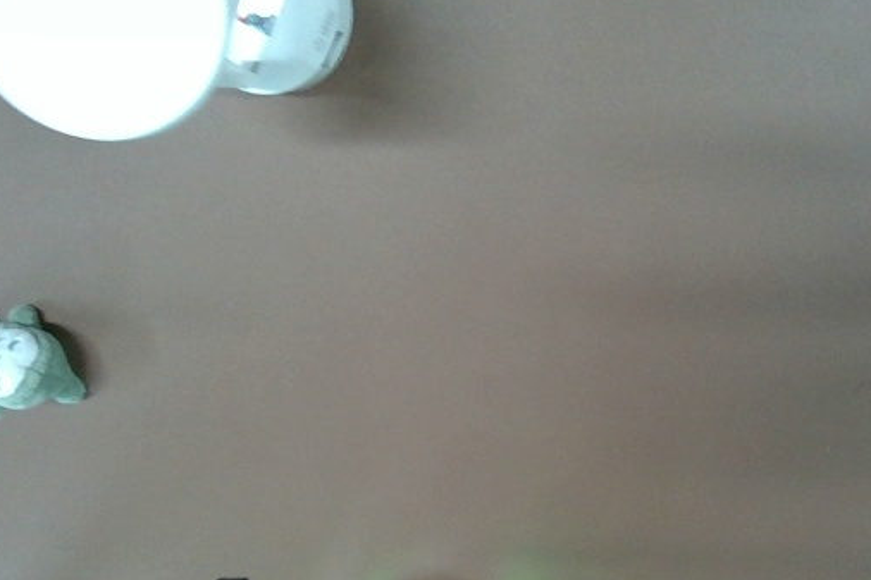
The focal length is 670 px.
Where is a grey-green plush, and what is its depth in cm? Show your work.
Location: (14, 370)
Opposite edges: (2, 318), (23, 408)
Apparent size = sqrt((23 - 2)^2 + (408 - 318)^2) = 92 px
True size ≈ 8.3 cm
Distance = focal length * true size / apparent size = 670 * 8.3 / 92 = 60.4 cm
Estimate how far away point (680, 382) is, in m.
0.595
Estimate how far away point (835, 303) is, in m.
0.554
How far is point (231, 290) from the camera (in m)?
0.589
